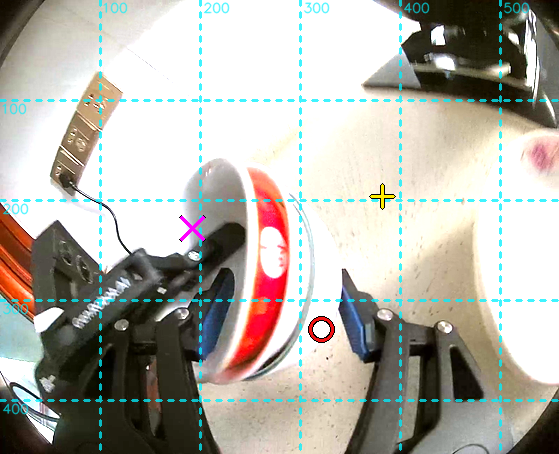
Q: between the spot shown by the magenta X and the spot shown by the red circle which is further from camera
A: The spot shown by the magenta X.
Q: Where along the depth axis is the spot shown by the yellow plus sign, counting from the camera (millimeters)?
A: 174mm.
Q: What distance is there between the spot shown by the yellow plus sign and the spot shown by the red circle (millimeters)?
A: 136mm.
